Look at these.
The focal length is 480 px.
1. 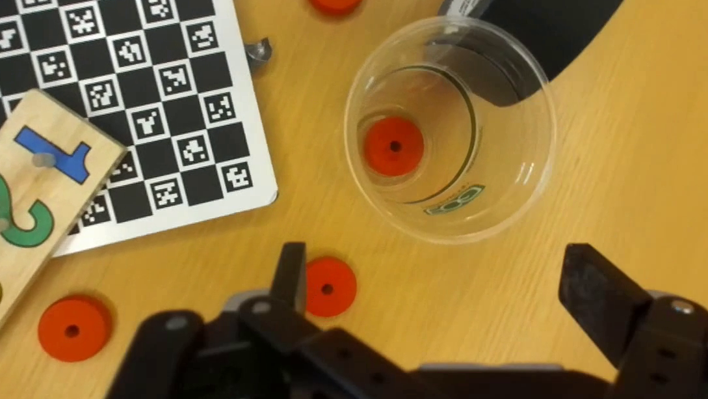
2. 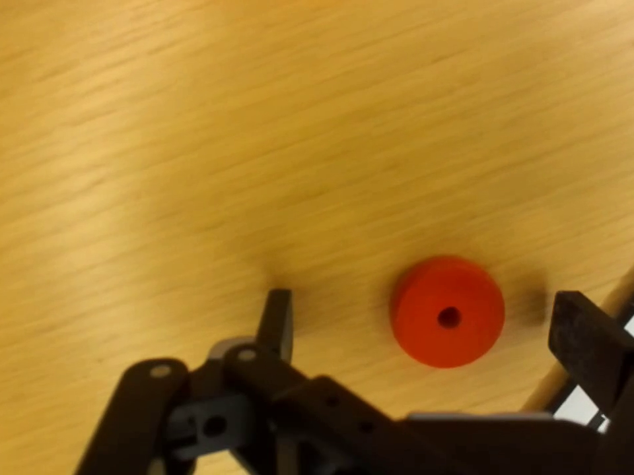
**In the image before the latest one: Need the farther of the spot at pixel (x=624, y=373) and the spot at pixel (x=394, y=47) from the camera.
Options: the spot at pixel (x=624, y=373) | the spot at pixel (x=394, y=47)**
the spot at pixel (x=394, y=47)

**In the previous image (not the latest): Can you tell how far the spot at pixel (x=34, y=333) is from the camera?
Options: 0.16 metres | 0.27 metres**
0.27 metres

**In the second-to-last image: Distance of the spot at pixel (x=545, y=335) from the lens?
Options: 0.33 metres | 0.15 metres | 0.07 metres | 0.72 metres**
0.33 metres

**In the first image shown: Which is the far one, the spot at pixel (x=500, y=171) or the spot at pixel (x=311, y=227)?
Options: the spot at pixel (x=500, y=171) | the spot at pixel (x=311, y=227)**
the spot at pixel (x=311, y=227)

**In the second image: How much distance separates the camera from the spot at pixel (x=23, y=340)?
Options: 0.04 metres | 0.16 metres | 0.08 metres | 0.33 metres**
0.16 metres

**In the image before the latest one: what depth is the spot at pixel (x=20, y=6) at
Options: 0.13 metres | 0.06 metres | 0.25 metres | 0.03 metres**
0.25 metres

